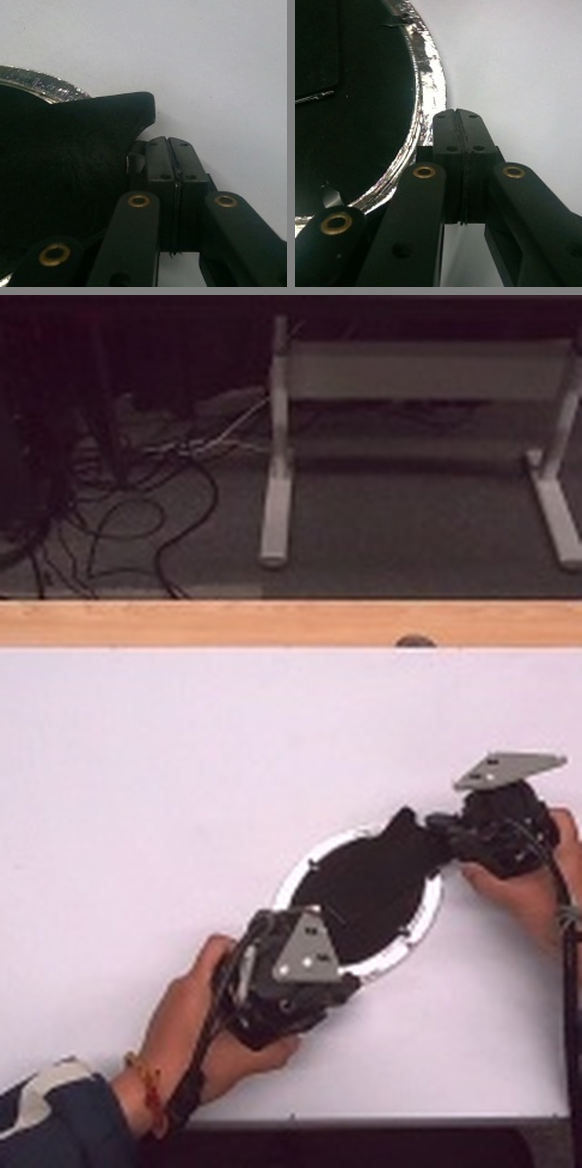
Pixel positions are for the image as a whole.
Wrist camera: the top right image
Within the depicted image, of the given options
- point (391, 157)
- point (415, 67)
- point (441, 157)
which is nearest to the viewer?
point (441, 157)

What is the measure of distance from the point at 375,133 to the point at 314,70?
0.046m

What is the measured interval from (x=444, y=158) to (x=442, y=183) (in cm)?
1.2

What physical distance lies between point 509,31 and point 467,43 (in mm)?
25

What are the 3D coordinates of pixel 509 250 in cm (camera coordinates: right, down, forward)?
(1.9, 2.8, 6.8)

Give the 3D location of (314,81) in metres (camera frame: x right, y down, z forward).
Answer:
(-0.059, -0.029, 0.123)

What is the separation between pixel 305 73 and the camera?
125 millimetres

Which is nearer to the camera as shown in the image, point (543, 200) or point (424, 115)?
point (543, 200)

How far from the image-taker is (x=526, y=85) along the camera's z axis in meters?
0.128

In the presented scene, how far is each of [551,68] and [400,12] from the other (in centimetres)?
8.7

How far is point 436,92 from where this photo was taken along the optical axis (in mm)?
127

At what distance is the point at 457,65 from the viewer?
0.439 feet

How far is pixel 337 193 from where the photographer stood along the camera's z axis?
10.7 centimetres

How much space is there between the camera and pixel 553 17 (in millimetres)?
148

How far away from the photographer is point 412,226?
5.4 centimetres

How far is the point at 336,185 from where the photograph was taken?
0.108m

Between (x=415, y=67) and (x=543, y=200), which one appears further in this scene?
(x=415, y=67)
